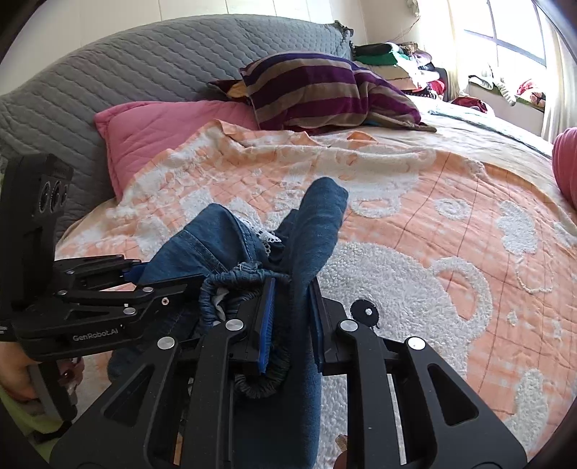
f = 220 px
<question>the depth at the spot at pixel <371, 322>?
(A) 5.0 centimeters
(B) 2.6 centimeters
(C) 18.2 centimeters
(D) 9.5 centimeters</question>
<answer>(C) 18.2 centimeters</answer>
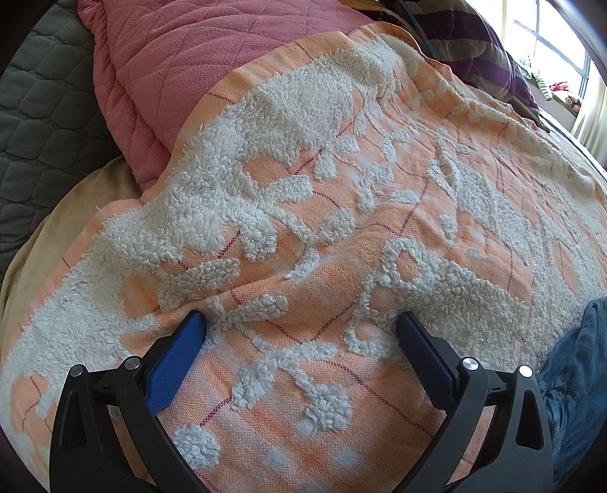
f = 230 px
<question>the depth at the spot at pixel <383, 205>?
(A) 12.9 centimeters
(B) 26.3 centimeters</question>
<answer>(A) 12.9 centimeters</answer>
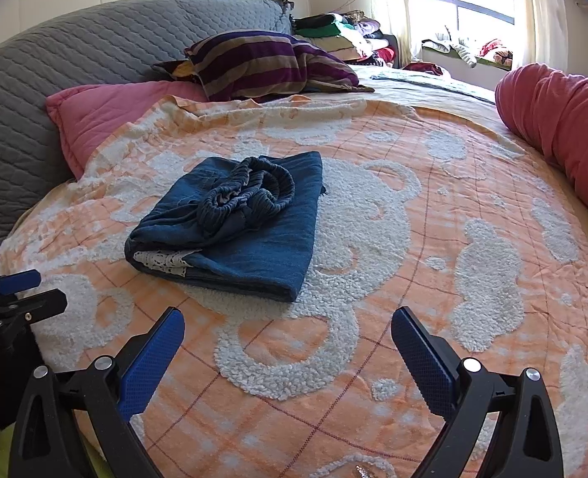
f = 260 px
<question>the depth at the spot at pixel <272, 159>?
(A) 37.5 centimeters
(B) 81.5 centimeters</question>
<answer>(A) 37.5 centimeters</answer>
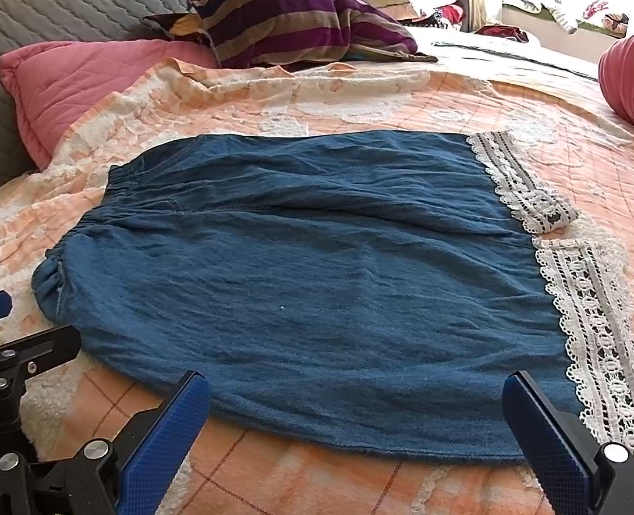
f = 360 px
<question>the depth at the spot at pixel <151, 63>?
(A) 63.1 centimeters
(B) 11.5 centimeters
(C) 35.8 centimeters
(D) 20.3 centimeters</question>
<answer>(A) 63.1 centimeters</answer>
